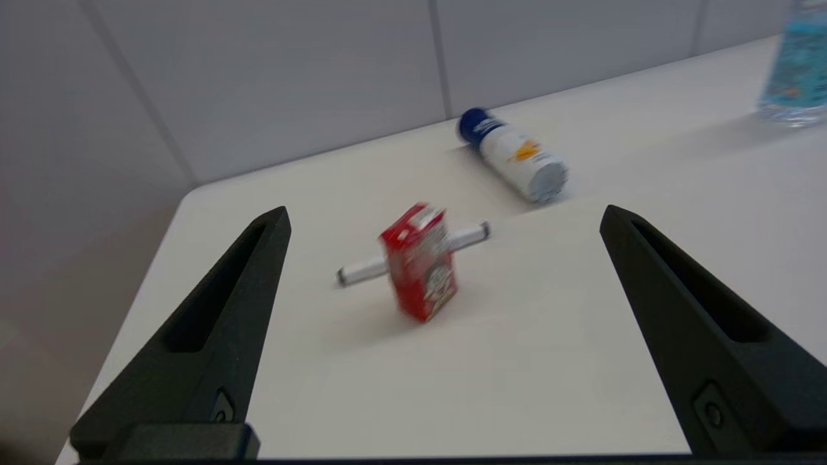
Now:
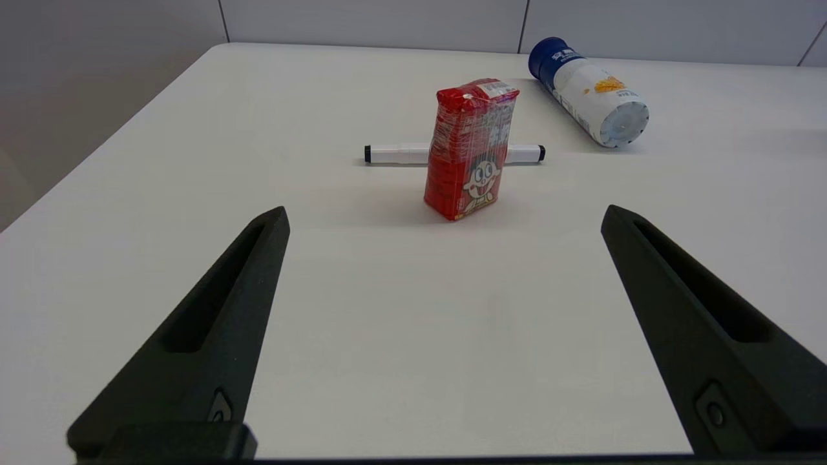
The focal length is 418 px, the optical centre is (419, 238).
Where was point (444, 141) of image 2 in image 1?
[397, 270]
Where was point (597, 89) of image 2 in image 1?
[518, 157]
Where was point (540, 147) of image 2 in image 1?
[483, 225]
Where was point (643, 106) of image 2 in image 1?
[559, 163]
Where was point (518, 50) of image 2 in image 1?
[447, 116]
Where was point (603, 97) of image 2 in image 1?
[524, 164]
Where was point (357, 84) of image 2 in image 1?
[317, 200]
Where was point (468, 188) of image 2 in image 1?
[428, 297]
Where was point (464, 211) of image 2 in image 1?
[433, 311]
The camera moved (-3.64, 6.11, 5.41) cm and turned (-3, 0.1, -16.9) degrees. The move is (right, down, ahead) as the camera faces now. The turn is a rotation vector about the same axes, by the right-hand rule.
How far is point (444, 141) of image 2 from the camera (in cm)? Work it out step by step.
Same point in image 1: (397, 270)
Lens distortion: small
With the camera's turn undone = (397, 270) rotated by (3, -0.1, 16.9) degrees = (391, 241)
Disparity in y = 241 − 141 = 100 px
Pixels from centre = 241 − 238 = 3 px
Depth = (focal length × move down − pixels from centre × move ahead) ÷ disparity = (418 × 6.11 − 3 × 5.41) ÷ 100 = (2553.98 − 16.23) ÷ 100 = 2537.75 ÷ 100 = 25.4 cm
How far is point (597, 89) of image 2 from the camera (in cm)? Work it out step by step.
Same point in image 1: (518, 157)
Lens distortion: small
With the camera's turn undone = (518, 157) rotated by (3, -0.1, 16.9) degrees = (541, 167)
Disparity in y = 167 − 89 = 78 px
Pixels from centre = 167 − 238 = -71 px
Depth = (focal length × move down − pixels from centre × move ahead) ÷ disparity = (418 × 6.11 − (-71) × 5.41) ÷ 78 = (2553.98 − (-384.11)) ÷ 78 = 2938.09 ÷ 78 = 37.7 cm
